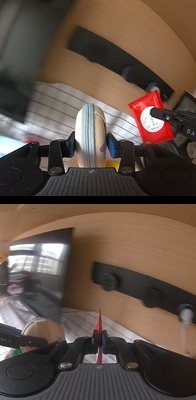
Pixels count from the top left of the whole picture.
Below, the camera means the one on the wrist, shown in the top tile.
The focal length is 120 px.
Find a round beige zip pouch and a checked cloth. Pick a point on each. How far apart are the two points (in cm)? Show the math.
Round beige zip pouch: pixel (90, 136), depth ~ 11.5 cm
Checked cloth: pixel (62, 103), depth ~ 42.5 cm
Offset across the image ~ 11.1 cm
Depth offset = 42.5 - 11.5 = 31.0 cm
Straight-line distance = sqrt(offset across the image**2 + depth offset**2) = sqrt(11.1**2 + 31.0**2) = 32.9 cm
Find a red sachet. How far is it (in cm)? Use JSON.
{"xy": [151, 119], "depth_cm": 21.8}
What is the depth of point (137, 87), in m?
0.424
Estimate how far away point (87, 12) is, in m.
0.270
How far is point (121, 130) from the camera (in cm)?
48.2
